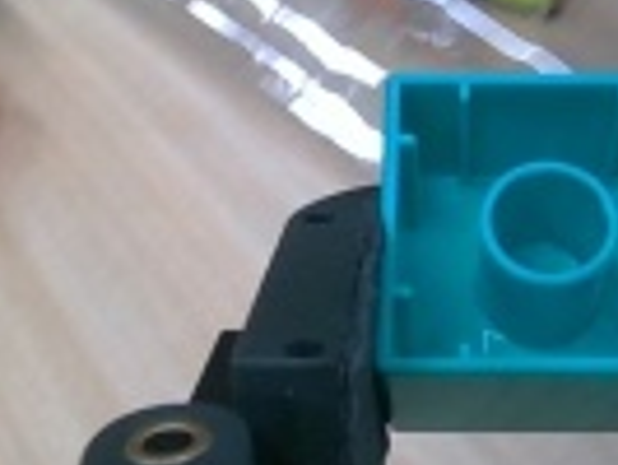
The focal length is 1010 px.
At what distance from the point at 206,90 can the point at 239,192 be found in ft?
0.10

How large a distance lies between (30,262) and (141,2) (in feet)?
0.25

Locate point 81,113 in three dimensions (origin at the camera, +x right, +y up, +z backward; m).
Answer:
(-0.048, 0.026, -0.230)

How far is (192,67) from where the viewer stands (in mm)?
236

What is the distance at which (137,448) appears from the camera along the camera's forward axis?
0.07 metres

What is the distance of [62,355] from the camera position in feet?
0.64

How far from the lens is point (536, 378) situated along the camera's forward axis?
87 mm

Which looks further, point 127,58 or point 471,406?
point 127,58

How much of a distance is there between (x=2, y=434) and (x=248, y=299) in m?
0.05

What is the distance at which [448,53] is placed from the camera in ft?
0.77

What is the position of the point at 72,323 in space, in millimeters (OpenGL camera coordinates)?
(-43, -17, -198)

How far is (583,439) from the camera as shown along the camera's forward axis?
0.18 metres

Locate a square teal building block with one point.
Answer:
(555, 248)

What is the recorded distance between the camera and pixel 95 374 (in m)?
0.19

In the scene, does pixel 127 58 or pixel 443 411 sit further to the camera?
pixel 127 58

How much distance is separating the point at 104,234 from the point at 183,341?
0.100 ft

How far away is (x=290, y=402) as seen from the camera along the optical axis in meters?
0.07
